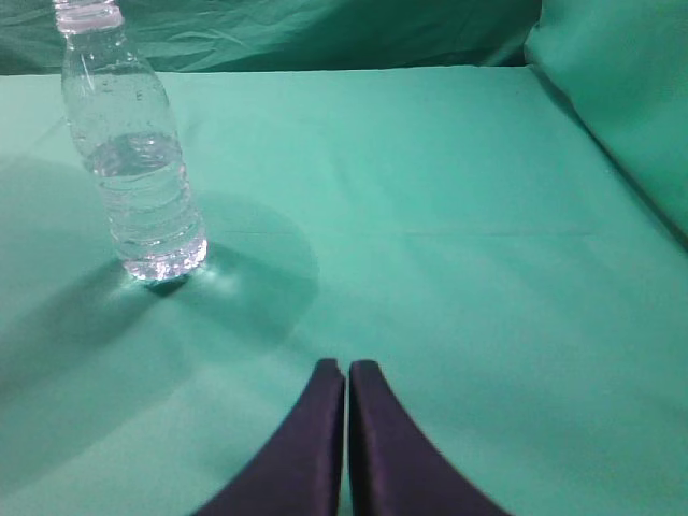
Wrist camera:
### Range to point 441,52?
about 0.684 m

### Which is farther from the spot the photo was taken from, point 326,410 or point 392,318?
point 392,318

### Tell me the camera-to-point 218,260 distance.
about 0.377 m

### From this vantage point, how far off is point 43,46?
about 0.704 m

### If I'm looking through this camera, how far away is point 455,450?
about 0.254 m

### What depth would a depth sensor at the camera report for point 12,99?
about 0.632 m

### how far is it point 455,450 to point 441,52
about 0.554 m

